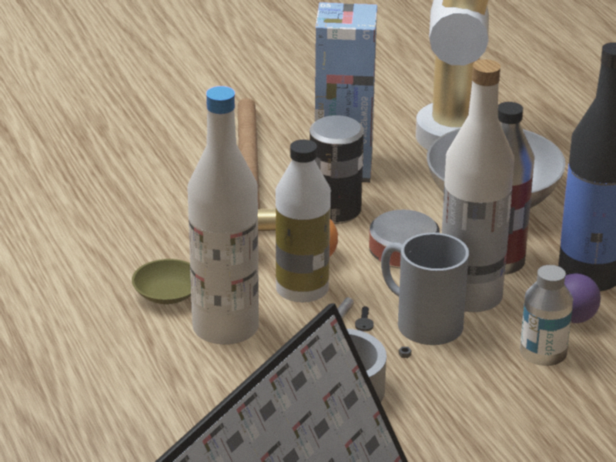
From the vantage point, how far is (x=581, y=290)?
1980 mm

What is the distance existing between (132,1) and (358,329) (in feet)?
2.97

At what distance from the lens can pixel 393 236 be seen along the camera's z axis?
210.0 centimetres

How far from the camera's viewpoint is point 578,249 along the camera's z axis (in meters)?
2.04

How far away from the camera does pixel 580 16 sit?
8.773ft

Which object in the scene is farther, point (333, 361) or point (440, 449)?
point (440, 449)

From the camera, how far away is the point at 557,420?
186.9cm

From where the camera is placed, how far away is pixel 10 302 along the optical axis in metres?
2.04

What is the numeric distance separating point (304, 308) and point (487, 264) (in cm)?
21.8

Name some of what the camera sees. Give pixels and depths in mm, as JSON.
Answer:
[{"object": "bowl", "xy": [163, 281], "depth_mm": 2071}, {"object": "key", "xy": [364, 321], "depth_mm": 2008}]

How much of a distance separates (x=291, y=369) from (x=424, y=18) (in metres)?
1.11

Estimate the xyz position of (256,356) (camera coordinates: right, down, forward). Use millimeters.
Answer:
(-58, 140, 1957)

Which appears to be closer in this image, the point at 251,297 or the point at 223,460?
the point at 223,460

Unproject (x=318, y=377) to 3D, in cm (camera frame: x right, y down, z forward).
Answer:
(1.0, 14.2, 169.9)

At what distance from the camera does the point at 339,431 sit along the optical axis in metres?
1.71

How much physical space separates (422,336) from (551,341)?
0.479 feet

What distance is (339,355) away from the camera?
1727 mm

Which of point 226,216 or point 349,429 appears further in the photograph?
point 226,216
